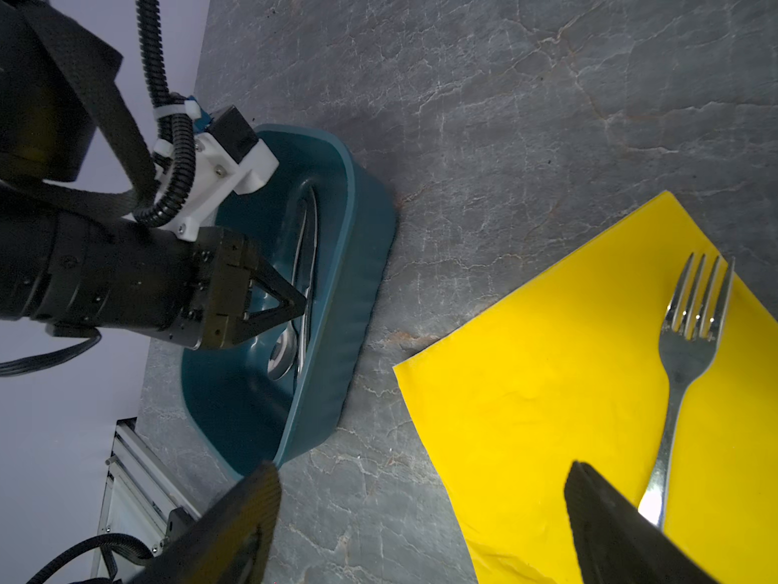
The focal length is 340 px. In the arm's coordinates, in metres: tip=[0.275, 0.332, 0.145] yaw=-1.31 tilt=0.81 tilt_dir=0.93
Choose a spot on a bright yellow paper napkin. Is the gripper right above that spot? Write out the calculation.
Bright yellow paper napkin: pixel (559, 389)
Spot straight below the gripper: (536, 404)
Gap right in the picture ≈ 0.014 m
Gap up in the picture ≈ 0.009 m
Picture right, in the arm's axes = (cos(yaw), sin(yaw)) = (cos(-1.31), sin(-1.31)) = (0.258, -0.966)
Picture up, in the arm's axes = (-sin(yaw), cos(yaw)) = (0.966, 0.258)
Move = gap right * picture right + gap up * picture up = 0.014 * (0.258, -0.966) + 0.009 * (0.966, 0.258) = (0.012, -0.011) m
Target = tip + move = (0.275, 0.332) + (0.012, -0.011) = (0.287, 0.321) m
Length of the move = sqrt(0.012^2 + (-0.011)^2) = 0.016 m
Lined up (within 0.02 m)? 0.016 < 0.02, so yes
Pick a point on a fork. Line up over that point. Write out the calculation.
Fork: pixel (684, 364)
Spot straight below the gripper: (536, 404)
Gap right in the picture ≈ 0.073 m
Gap up in the picture ≈ 0.024 m
Picture right, in the arm's axes = (cos(yaw), sin(yaw)) = (cos(-1.31), sin(-1.31)) = (0.258, -0.966)
Picture up, in the arm's axes = (-sin(yaw), cos(yaw)) = (0.966, 0.258)
Move = gap right * picture right + gap up * picture up = 0.073 * (0.258, -0.966) + 0.024 * (0.966, 0.258) = (0.042, -0.064) m
Target = tip + move = (0.275, 0.332) + (0.042, -0.064) = (0.317, 0.268) m
Length of the move = sqrt(0.042^2 + (-0.064)^2) = 0.077 m
Lined up already (within 0.02 m)? 0.077 >= 0.02, so no
